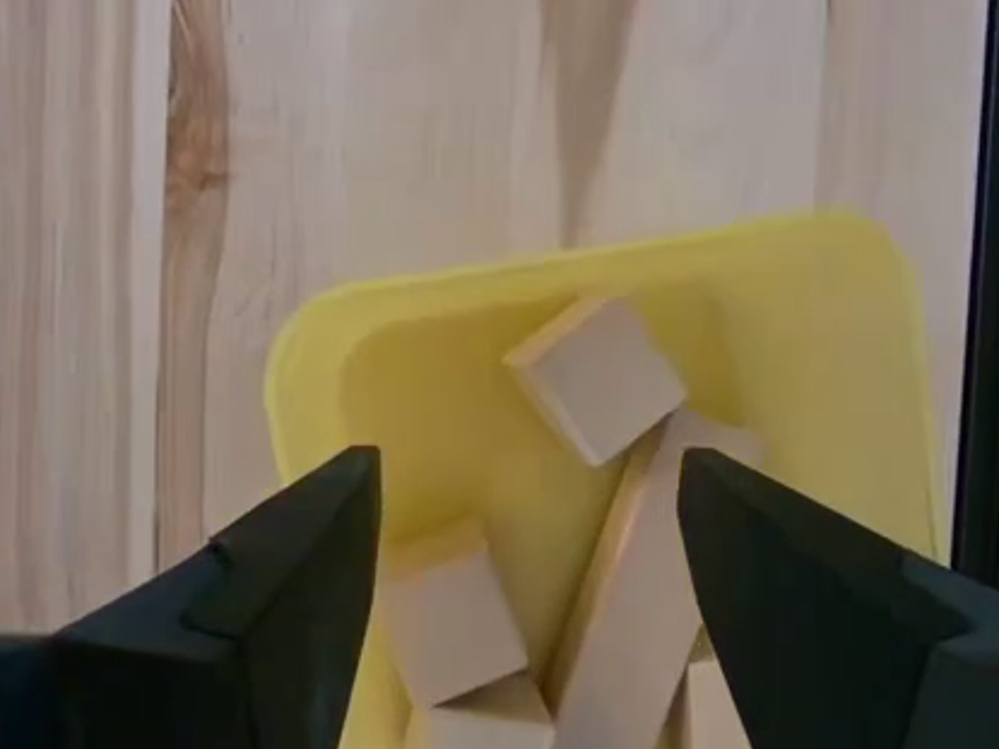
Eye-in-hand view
**Tell me the end-effector-frame translation to the plain light-wood cube at pixel (716, 742).**
Right 2.1 inches / down 4.3 inches / forward 2.3 inches

**Vertically, in the gripper's view, how far is the small plain wood block at pixel (480, 738) from the jaws' center line?**
Down 3.5 inches

**find the forward offset of the yellow tray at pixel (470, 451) from the fingertips along the gripper's pointing direction**
About 3.4 inches

